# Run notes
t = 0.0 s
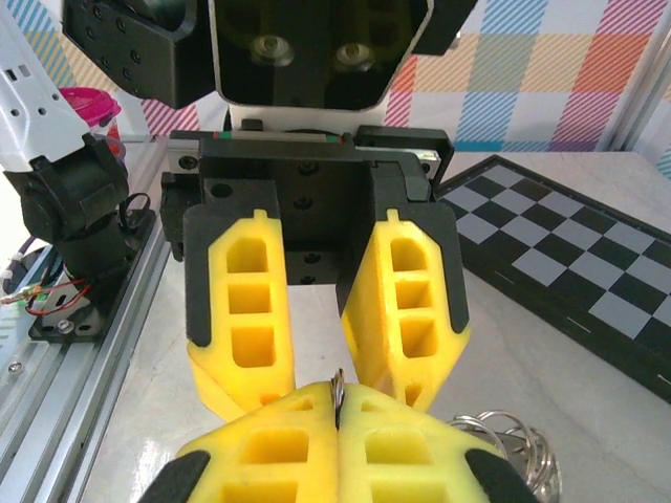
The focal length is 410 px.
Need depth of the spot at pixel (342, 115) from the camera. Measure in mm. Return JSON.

{"estimate_mm": 141}

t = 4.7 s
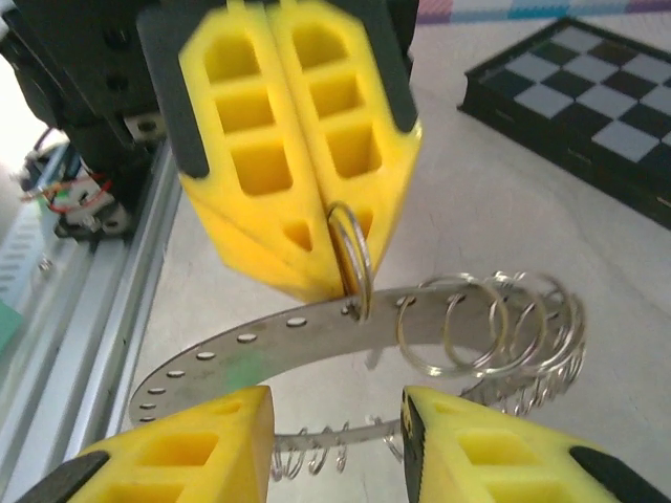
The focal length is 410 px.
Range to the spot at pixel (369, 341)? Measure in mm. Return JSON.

{"estimate_mm": 96}

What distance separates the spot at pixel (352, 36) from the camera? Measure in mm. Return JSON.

{"estimate_mm": 87}

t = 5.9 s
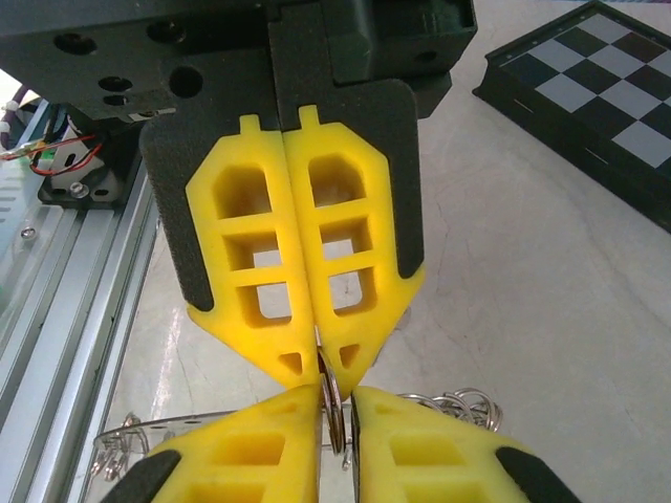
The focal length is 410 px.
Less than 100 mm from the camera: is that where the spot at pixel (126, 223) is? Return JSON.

{"estimate": false}

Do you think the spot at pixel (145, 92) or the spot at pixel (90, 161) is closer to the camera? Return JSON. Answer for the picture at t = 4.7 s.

{"estimate": "spot at pixel (145, 92)"}

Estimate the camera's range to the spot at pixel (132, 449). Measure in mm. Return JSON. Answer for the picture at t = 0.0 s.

{"estimate_mm": 317}

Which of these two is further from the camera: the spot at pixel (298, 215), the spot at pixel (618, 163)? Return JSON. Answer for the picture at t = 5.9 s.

{"estimate": "spot at pixel (618, 163)"}

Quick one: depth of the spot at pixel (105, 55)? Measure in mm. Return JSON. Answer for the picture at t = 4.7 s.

{"estimate_mm": 103}

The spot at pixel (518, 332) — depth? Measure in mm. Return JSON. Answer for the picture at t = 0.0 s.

{"estimate_mm": 403}

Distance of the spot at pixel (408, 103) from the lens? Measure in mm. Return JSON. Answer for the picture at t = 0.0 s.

{"estimate_mm": 673}

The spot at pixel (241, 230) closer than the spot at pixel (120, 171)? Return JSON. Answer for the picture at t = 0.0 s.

{"estimate": true}

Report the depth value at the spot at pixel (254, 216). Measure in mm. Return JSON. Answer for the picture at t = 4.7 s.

{"estimate_mm": 80}

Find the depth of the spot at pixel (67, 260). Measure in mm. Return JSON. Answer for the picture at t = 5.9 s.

{"estimate_mm": 313}

